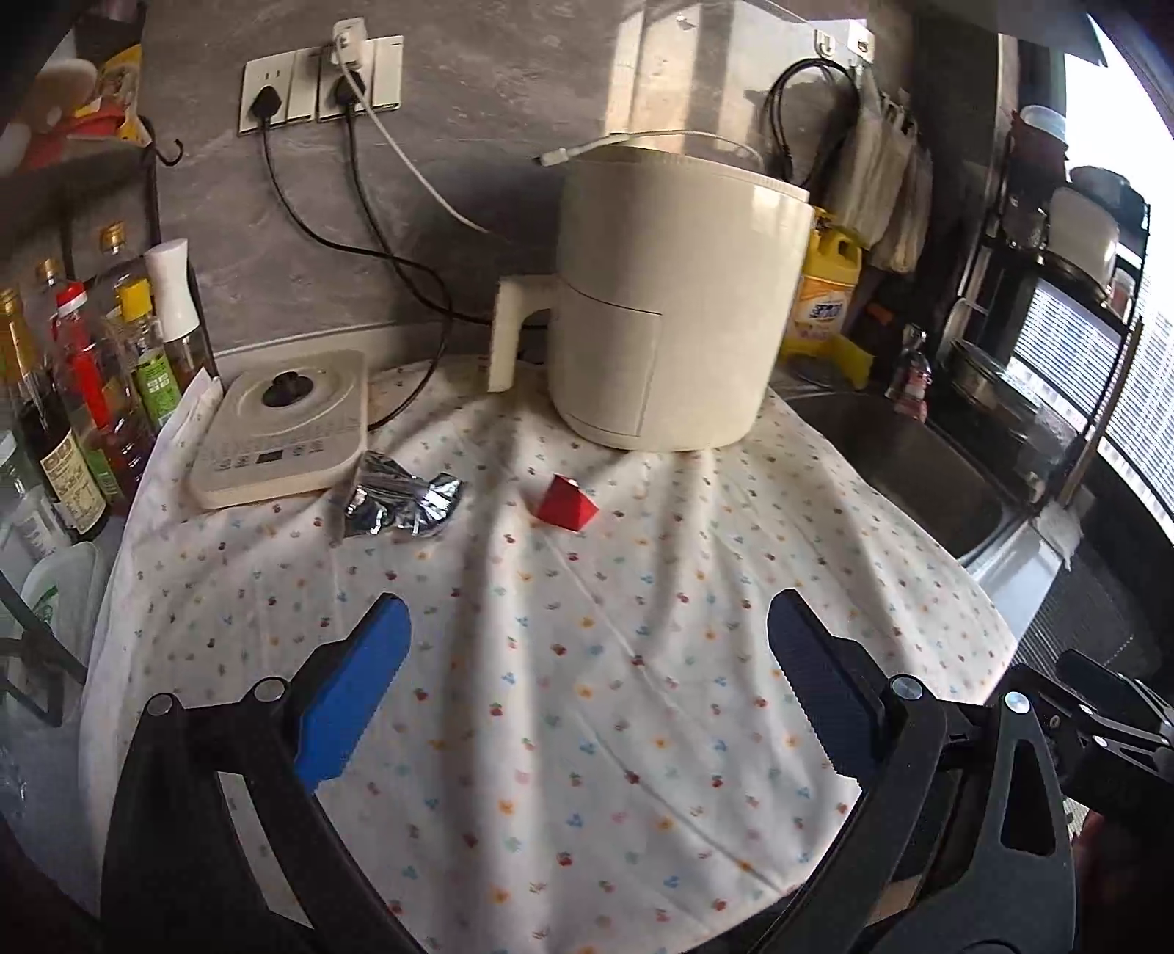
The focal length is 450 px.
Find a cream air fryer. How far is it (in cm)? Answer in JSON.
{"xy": [668, 309], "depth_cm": 31.1}
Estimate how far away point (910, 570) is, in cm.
30.4
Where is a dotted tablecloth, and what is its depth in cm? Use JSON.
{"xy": [587, 661], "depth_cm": 24.2}
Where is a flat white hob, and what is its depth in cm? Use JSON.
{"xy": [282, 430], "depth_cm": 33.2}
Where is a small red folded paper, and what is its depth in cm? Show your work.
Pixel: (563, 503)
Edge pixels: (544, 493), (591, 520)
Size in pixels = sqrt((591 - 544)**2 + (520 - 493)**2) = 54 px
Actual size ~ 3.9 cm
Distance = focal length * actual size / size in pixels = 450 * 3.9 / 54 = 32.5 cm
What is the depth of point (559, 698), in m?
0.22
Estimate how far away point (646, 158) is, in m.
0.25
